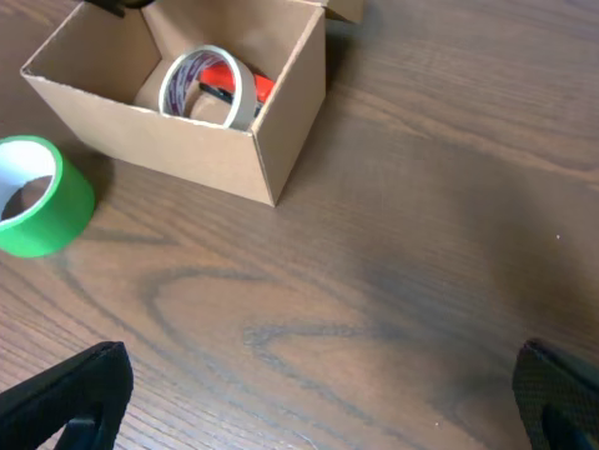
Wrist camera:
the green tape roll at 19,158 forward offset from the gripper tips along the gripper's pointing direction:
26.2 cm.
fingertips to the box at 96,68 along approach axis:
30.6 cm.
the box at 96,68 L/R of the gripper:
Left.
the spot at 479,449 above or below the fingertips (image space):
Below.
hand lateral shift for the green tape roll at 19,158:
Left: 25.9 cm.
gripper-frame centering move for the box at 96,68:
Left: 19.9 cm, then up: 4.8 cm.
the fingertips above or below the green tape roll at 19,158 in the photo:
Below.
